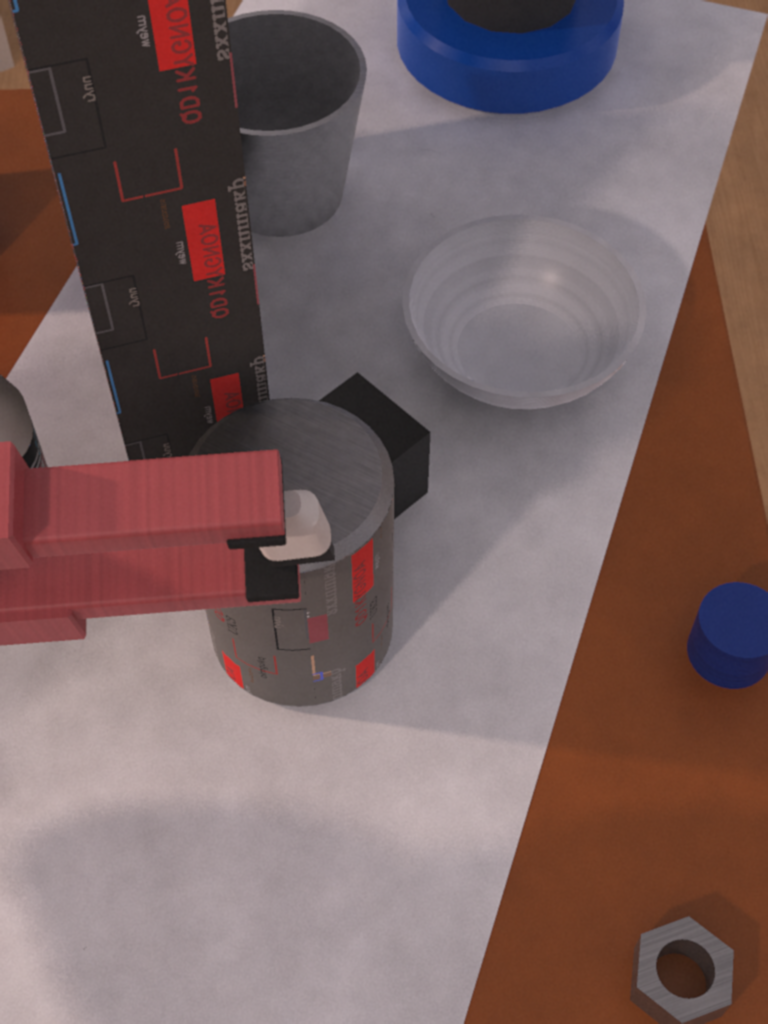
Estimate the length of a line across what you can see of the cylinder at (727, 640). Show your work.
True span ≈ 4.1 cm
Endpoints: (727, 583), (727, 687)
Span in pixels = 687 − 583 = 104 px
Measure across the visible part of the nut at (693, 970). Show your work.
True span ≈ 3.4 cm
Endpoints: (633, 968), (732, 972)
Span in pixels = √((732 − 633)² + (972 − 968)²) = 99 px
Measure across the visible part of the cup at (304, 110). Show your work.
True span ≈ 10.2 cm
Endpoints: (293, 11), (317, 227)
Span in pixels = √((317 − 293)² + (227 − 11)²) = 217 px
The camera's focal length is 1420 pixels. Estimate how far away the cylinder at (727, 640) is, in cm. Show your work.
Distance from the camera = focal length × true span / span in pixels = 1420 × 4.1 / 104 = 56.0 cm
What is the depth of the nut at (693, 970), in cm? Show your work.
Distance from the camera = focal length × true span / span in pixels = 1420 × 3.4 / 99 = 48.8 cm
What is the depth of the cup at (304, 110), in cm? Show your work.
Distance from the camera = focal length × true span / span in pixels = 1420 × 10.2 / 217 = 66.7 cm
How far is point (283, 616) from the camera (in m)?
0.499
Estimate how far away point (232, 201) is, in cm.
44.7
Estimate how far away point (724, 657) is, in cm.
55.0
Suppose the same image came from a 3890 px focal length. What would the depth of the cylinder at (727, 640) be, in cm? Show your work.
Distance from the camera = focal length × true span / span in pixels = 3890 × 4.1 / 104 = 153.4 cm
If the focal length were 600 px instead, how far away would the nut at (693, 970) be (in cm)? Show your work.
Distance from the camera = focal length × true span / span in pixels = 600 × 3.4 / 99 = 20.6 cm
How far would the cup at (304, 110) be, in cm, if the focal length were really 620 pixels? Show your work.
Distance from the camera = focal length × true span / span in pixels = 620 × 10.2 / 217 = 29.1 cm
